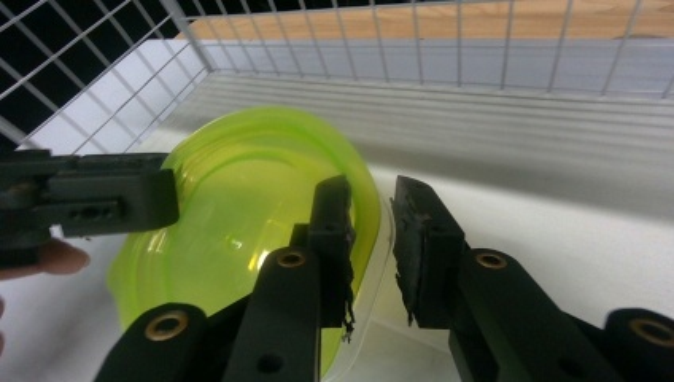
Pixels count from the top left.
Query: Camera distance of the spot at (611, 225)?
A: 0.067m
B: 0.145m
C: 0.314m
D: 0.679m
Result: B: 0.145m
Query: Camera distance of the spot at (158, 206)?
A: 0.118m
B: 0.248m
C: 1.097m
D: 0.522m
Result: A: 0.118m
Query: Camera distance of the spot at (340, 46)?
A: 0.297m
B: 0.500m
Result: A: 0.297m
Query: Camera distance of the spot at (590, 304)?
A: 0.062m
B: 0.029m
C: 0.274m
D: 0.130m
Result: D: 0.130m
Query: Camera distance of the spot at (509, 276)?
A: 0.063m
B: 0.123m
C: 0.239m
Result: A: 0.063m
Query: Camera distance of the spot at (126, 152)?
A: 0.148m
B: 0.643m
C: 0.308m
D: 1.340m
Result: C: 0.308m
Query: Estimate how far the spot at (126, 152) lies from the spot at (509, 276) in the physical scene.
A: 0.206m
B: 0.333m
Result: B: 0.333m
